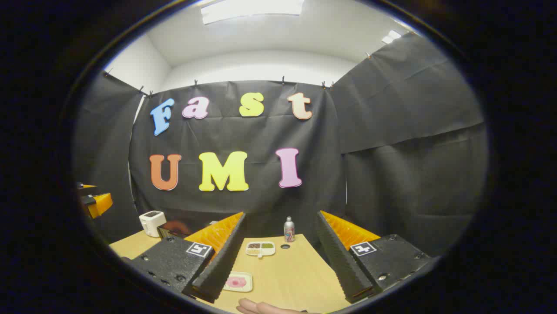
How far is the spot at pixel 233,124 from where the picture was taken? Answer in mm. Depth: 981 millimetres.
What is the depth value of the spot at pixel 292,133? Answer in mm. About 1047 millimetres from the camera.
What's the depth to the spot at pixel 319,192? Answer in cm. Its depth is about 101.5 centimetres.
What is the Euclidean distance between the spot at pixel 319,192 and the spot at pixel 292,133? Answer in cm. 54.5 centimetres
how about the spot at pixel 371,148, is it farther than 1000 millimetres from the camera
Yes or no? no
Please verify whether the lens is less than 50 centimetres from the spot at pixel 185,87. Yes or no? no
